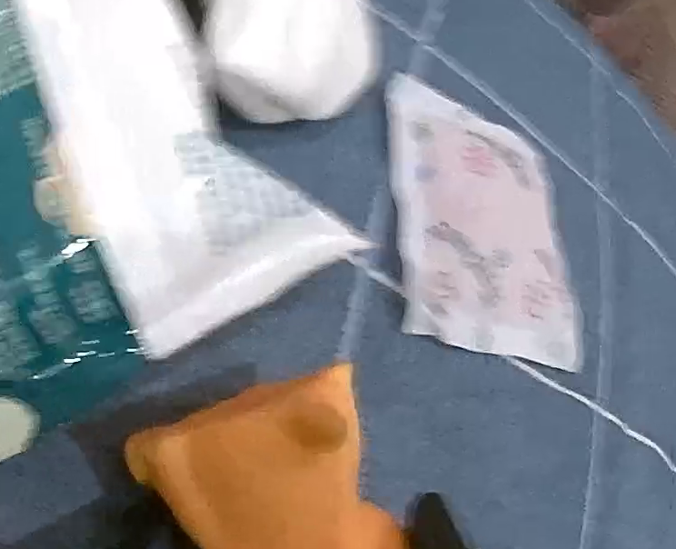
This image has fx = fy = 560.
> Taking depth into account, what's the distance between the spot at pixel column 21, row 257 and the spot at pixel column 674, row 248 (millimetres)? Just the number.
436
> At which pixel can you see the flat white sachet, and how far away, in millimetres?
column 486, row 235, 237 mm
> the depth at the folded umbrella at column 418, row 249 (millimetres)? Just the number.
can't see any folded umbrella
> How far is it from the spot at pixel column 38, row 262 over to the spot at pixel column 626, row 396 (millimetres)? Just the number.
296
> Locate the green-and-white soft packet and estimate the distance from the camera (millimetres).
column 68, row 181, 112 mm
